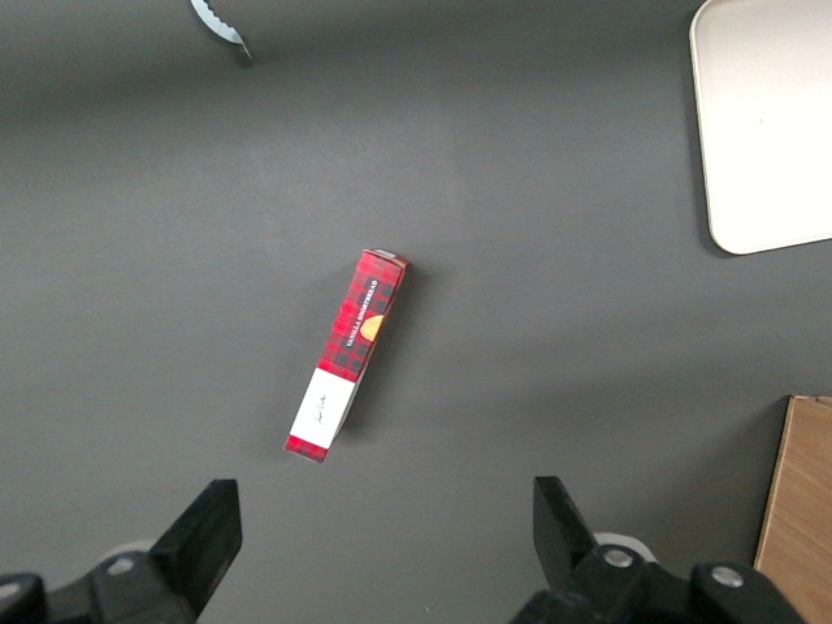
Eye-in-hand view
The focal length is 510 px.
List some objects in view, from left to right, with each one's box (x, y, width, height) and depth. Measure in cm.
1. white serrated object: [191, 0, 61, 60], 51.7 cm
2. red plaid box: [285, 250, 123, 213], 49.6 cm
3. white tray: [690, 0, 142, 254], 52.4 cm

